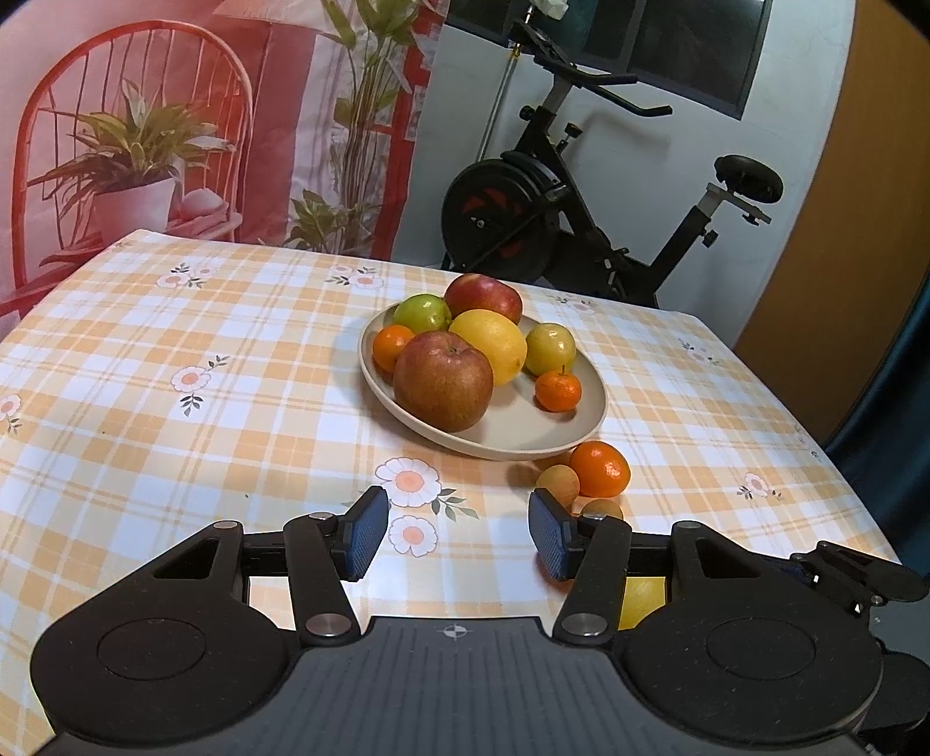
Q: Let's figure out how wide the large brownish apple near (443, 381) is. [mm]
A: I'd estimate 64 mm.
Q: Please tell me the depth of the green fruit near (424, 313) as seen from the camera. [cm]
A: Its depth is about 33.4 cm.
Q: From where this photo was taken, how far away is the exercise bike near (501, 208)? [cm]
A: About 134.9 cm from the camera.
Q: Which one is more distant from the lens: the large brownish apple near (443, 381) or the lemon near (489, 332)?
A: The lemon, I'd say.
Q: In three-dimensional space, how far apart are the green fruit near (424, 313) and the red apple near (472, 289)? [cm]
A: approx 4.8 cm
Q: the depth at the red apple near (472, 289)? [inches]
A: 13.9 in from the camera.
